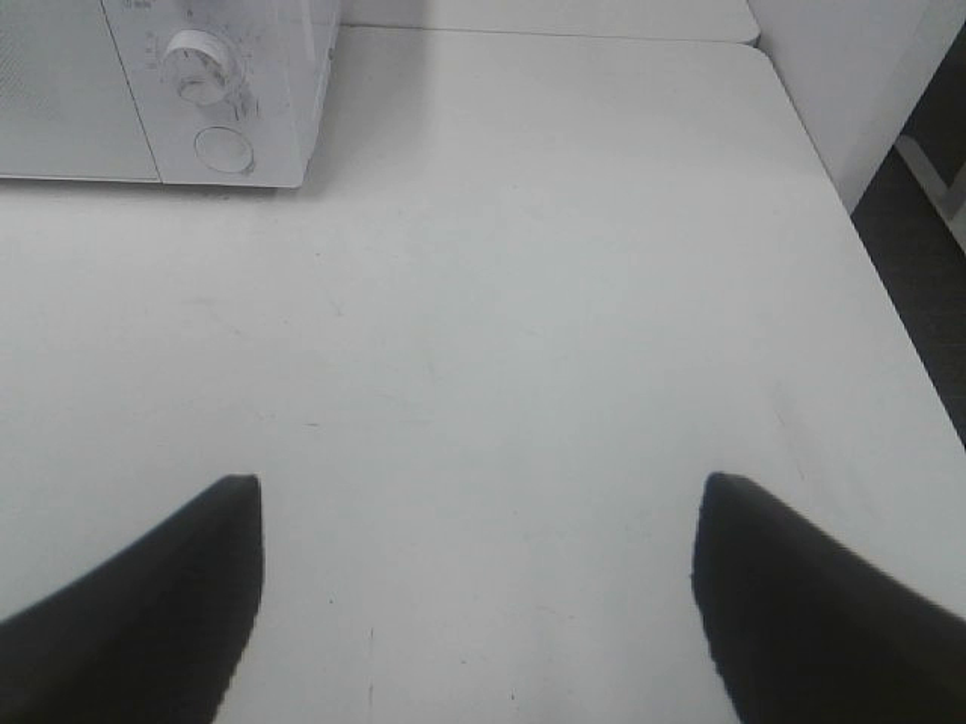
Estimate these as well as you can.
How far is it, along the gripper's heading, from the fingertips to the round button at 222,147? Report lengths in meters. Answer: 0.39
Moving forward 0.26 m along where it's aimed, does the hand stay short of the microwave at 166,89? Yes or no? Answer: Yes.
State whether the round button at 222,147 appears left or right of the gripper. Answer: left
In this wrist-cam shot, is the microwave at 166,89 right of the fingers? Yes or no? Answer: No.
